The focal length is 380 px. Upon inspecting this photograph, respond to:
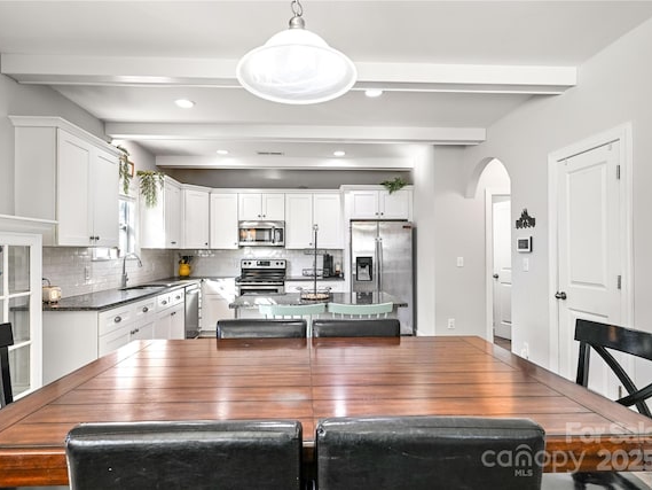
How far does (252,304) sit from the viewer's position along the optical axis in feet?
9.81

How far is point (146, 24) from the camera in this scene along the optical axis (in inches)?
87.7

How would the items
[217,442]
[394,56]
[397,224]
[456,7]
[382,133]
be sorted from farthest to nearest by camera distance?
1. [397,224]
2. [382,133]
3. [394,56]
4. [456,7]
5. [217,442]

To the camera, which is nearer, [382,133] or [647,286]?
[647,286]

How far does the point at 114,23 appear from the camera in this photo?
2210 millimetres

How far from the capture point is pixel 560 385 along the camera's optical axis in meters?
1.31

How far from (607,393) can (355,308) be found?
70.1 inches

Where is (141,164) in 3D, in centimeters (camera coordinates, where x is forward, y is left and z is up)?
(489, 240, 104)

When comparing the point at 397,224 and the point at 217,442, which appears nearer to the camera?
the point at 217,442

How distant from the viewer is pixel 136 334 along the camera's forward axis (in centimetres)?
336

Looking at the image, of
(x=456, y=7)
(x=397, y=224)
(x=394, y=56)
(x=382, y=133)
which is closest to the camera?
(x=456, y=7)

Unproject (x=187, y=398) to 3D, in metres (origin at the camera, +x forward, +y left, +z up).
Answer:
(1.16, 0.43, -0.47)

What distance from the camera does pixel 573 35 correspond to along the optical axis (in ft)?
7.94

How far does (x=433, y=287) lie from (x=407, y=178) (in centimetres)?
227

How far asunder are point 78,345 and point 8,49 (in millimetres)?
2070

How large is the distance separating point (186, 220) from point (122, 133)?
1733 millimetres

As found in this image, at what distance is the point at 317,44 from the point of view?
4.77 ft

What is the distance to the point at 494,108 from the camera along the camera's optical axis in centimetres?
364

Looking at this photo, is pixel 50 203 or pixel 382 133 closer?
pixel 50 203

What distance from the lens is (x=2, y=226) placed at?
6.64 ft

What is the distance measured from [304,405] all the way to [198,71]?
2.44 metres

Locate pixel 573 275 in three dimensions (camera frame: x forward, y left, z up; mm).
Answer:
(2929, -1875, -235)

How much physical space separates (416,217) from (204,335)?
3506mm
